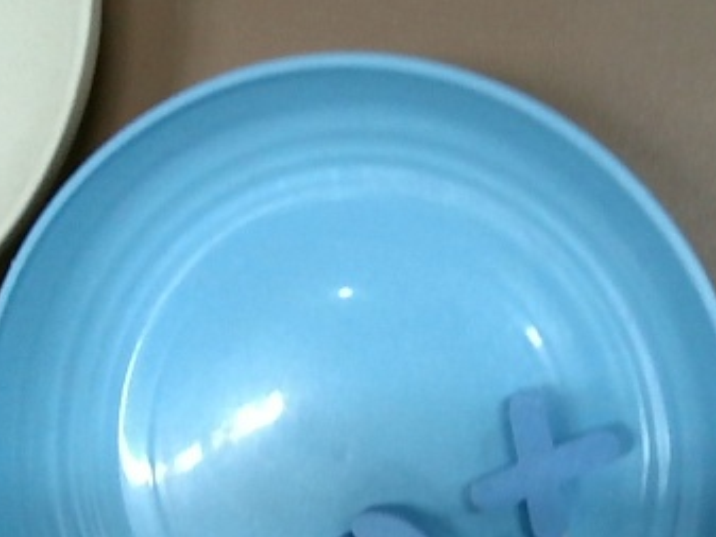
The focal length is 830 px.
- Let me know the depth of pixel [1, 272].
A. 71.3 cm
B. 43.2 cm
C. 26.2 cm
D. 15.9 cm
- C
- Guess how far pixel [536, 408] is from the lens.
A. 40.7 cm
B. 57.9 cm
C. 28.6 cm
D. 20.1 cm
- D
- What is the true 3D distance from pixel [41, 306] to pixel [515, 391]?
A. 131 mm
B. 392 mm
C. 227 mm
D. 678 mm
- A
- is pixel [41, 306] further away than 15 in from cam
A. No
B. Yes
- A
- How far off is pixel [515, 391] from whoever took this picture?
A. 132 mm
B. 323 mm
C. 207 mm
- C
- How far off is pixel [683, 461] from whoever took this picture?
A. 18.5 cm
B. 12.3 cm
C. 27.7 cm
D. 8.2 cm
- A
